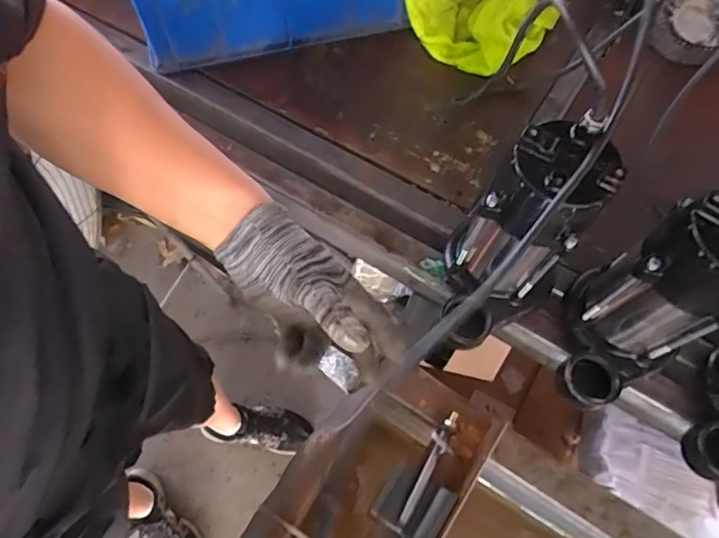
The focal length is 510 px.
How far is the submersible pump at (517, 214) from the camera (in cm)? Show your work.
Opposite edges: (602, 123), (451, 337)
Actual size ≈ 25.1 cm
Size in the image = √((602 − 451)² + (337 − 123)²) = 262 px
Depth = focal length × actual size ÷ size in the image = 510 × 25.1 ÷ 262 = 48.9 cm
